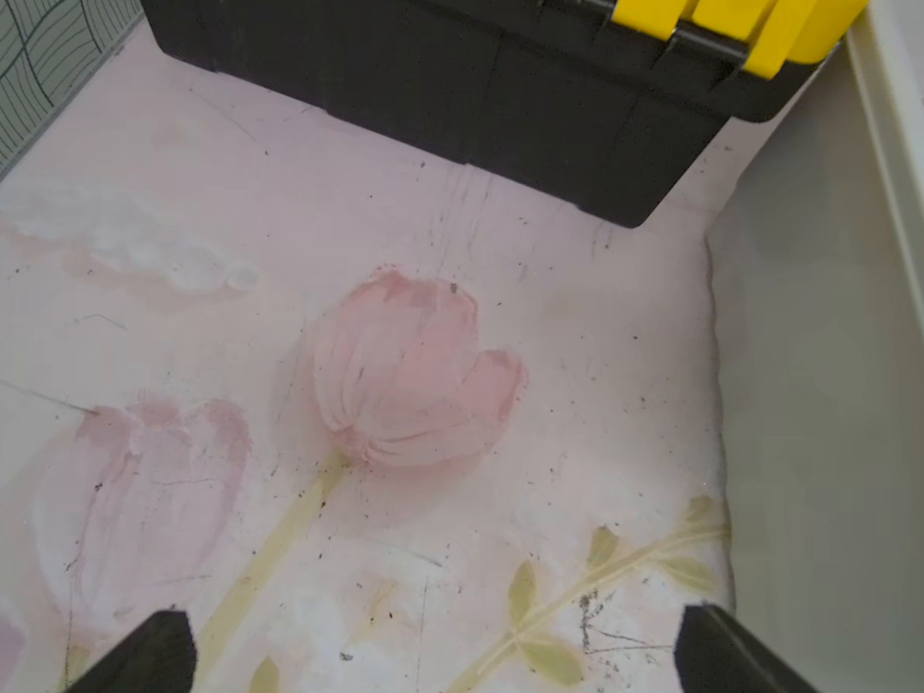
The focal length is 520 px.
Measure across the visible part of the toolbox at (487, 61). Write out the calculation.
Actual span ~ 33.8 cm
Endpoints: (187, 61), (820, 61)
Apparent span = 820 - 187 = 633 px
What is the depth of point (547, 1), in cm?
20.9
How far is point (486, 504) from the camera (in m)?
0.25
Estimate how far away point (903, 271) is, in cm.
16.1
